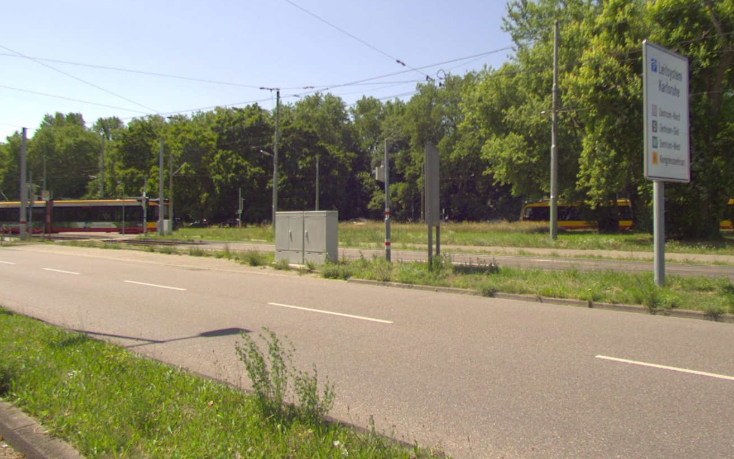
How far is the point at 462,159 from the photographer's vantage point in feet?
252

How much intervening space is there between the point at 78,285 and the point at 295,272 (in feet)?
18.3

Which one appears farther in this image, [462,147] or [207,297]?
[462,147]

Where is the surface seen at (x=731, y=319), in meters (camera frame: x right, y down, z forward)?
(5.47, 1.31, 8.23)

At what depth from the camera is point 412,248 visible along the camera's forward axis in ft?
82.7

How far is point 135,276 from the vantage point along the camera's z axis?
16398 mm

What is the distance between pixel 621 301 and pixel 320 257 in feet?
30.8

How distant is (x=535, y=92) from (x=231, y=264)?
29.7 m

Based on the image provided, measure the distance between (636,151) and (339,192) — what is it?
56788 mm

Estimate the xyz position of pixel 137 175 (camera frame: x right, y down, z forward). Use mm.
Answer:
(-32917, -7563, 80891)

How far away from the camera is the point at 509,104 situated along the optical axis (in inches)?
1586

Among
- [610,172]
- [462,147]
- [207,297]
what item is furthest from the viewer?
[462,147]

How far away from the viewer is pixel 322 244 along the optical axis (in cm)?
1680

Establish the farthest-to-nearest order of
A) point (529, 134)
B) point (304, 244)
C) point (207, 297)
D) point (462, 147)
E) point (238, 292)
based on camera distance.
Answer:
point (462, 147)
point (529, 134)
point (304, 244)
point (238, 292)
point (207, 297)

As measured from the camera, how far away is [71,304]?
10200 mm

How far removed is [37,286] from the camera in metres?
13.2

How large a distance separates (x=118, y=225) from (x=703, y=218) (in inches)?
1941

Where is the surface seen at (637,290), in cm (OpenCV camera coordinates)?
(463, 100, 940)

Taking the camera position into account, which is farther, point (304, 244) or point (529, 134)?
point (529, 134)

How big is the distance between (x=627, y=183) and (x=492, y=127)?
57.9 ft

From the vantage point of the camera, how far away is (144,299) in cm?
1079

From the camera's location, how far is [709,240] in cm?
2566
